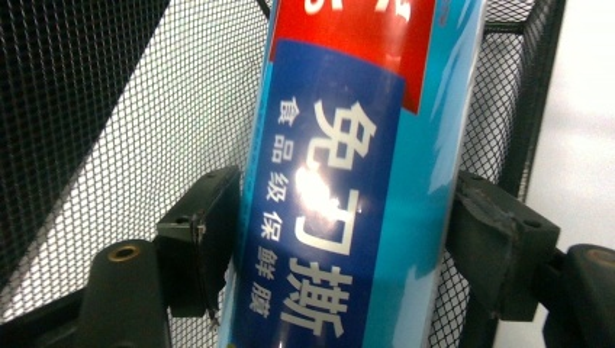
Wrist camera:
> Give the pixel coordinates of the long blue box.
[348, 180]
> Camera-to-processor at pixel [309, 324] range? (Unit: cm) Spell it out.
No processor in this image.
